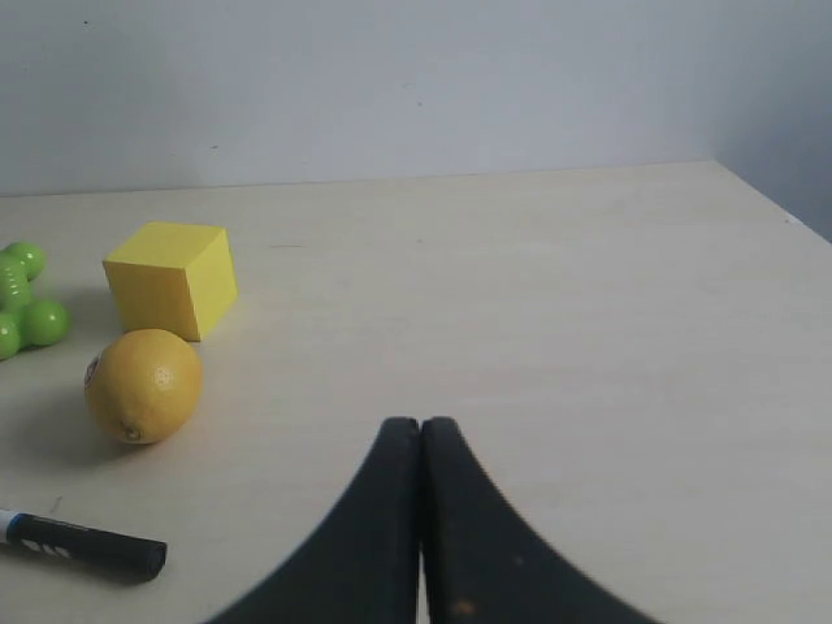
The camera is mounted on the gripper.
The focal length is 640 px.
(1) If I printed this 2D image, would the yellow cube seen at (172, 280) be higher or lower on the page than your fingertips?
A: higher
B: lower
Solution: A
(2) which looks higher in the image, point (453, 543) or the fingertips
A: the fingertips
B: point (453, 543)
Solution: A
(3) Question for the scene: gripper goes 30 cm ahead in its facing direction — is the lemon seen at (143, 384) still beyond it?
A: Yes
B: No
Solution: B
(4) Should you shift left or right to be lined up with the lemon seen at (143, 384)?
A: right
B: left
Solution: B
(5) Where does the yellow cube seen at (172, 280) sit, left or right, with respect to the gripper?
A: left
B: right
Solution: A
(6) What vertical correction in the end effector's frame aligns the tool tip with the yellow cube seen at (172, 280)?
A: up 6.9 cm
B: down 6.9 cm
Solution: B
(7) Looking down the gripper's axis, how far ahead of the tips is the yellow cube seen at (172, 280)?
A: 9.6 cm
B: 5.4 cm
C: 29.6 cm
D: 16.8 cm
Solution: C
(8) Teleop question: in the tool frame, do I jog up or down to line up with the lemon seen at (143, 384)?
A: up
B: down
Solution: B
